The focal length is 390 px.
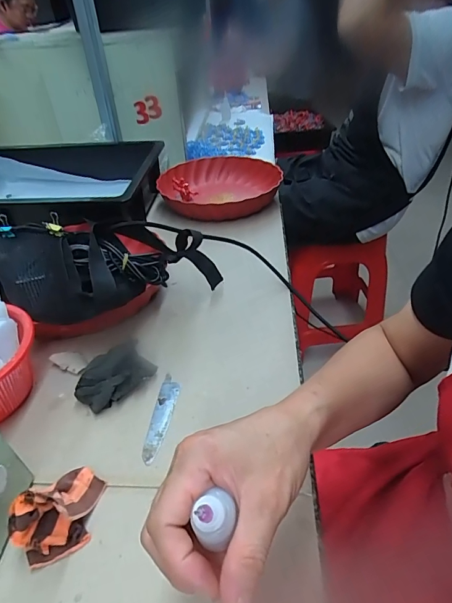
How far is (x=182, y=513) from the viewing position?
0.644 feet

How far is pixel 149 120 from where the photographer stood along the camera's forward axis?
2.837 ft

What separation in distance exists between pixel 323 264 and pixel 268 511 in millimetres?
1017

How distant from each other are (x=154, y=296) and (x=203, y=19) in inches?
40.77

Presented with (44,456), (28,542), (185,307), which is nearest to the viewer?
(28,542)

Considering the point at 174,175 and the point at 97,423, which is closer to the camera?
the point at 97,423

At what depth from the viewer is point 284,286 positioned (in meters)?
0.550

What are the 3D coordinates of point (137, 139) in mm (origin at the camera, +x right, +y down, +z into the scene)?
(-195, -357, 849)

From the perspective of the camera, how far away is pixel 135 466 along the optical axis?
353mm

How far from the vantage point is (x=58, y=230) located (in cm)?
47.3

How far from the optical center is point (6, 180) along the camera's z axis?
862mm

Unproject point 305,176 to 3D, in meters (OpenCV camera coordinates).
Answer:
(0.222, -0.349, 1.075)

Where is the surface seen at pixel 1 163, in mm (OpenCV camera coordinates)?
(-492, -303, 845)

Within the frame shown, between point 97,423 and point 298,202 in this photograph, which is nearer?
point 97,423

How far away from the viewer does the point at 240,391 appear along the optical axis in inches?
16.36

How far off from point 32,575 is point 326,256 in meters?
1.022

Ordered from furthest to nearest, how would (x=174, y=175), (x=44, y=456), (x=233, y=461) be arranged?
1. (x=174, y=175)
2. (x=44, y=456)
3. (x=233, y=461)

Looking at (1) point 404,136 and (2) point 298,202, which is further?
(2) point 298,202

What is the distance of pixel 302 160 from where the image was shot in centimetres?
114.8

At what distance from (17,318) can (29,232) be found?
0.422 ft

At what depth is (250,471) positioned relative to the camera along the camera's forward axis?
0.687 feet

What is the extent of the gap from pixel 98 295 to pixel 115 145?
560 millimetres

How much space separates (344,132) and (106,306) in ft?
2.810
